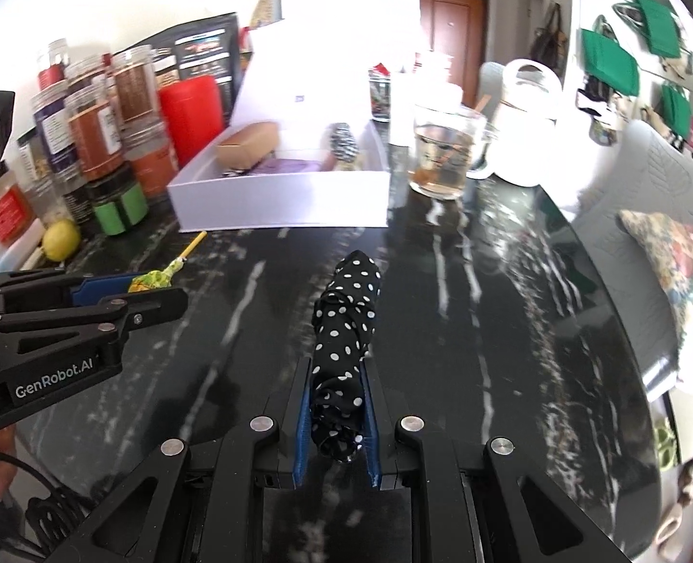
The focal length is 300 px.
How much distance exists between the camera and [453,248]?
0.889ft

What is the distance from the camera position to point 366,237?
28.0 centimetres

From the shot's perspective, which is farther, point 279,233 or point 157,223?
point 157,223

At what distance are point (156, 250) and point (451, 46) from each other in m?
4.077

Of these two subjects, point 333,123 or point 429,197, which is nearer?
point 429,197

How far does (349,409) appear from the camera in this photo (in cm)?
9.2

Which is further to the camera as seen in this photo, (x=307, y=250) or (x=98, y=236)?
(x=98, y=236)

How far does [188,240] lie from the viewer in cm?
28.0

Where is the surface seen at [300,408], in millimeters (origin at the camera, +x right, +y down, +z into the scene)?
(-14, 38, 83)

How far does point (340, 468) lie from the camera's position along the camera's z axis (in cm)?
13.7

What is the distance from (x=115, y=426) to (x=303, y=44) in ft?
2.143

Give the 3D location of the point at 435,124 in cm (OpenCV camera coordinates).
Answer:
(9.4, -16.3, 26.9)

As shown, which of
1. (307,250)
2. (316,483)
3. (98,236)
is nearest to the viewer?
(316,483)

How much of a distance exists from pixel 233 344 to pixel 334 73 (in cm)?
47.6

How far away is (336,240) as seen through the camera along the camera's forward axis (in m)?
0.276

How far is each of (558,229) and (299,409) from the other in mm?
385

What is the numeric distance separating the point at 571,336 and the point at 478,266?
0.109 metres

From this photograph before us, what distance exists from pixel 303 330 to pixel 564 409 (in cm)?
19.8

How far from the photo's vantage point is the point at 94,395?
0.150 metres

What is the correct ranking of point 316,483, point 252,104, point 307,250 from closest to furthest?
point 316,483 < point 307,250 < point 252,104

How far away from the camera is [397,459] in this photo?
6.5 cm

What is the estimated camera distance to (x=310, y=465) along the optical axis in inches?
5.42

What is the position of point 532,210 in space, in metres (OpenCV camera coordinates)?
(0.251, -0.096, 0.336)
